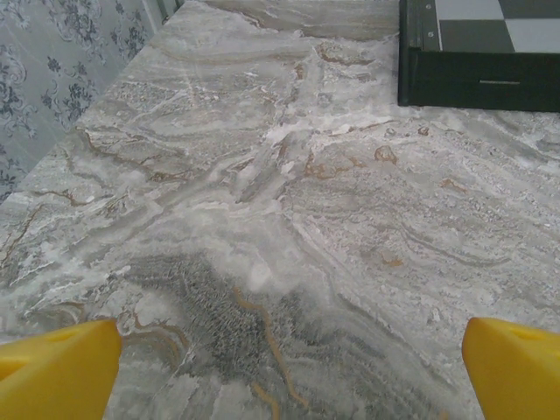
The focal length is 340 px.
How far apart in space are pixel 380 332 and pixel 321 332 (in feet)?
0.084

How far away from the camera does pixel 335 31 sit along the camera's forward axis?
1.028ft

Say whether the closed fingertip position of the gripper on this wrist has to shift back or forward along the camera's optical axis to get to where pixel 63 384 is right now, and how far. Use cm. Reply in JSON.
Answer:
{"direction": "back", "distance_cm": 2.1}

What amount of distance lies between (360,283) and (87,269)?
144 mm

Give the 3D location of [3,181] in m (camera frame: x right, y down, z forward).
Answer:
(-0.224, -0.023, 0.270)

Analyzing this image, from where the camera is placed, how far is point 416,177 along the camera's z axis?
0.199 meters

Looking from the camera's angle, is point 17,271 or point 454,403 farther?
point 17,271

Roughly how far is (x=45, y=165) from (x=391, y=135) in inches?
9.36

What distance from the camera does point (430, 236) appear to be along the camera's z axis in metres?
0.175

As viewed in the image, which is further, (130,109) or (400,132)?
(130,109)

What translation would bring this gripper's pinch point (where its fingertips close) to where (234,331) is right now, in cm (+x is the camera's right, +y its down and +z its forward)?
(-2.4, 2.0, 6.3)

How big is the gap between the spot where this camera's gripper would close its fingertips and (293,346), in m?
0.061

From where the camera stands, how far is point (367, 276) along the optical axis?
16.5cm

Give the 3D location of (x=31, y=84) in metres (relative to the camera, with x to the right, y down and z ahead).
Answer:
(-0.213, -0.106, 0.286)

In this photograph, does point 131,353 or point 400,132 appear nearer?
point 131,353

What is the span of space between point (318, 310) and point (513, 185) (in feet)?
0.430

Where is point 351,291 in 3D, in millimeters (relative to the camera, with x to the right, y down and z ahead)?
(31, 38, 161)

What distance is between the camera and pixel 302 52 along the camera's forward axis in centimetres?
29.6

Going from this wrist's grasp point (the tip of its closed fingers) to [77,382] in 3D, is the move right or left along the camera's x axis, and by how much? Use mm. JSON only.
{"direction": "left", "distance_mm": 48}

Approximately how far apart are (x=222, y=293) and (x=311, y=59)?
0.212 meters

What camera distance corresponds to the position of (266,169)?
0.215 metres

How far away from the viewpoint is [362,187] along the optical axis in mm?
199

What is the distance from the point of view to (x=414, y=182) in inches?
7.76

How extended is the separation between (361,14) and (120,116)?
0.241 meters

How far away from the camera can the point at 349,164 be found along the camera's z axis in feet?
0.690

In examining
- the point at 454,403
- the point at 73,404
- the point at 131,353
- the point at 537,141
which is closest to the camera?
the point at 73,404

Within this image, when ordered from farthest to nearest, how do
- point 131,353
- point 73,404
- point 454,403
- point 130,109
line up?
point 130,109, point 131,353, point 454,403, point 73,404
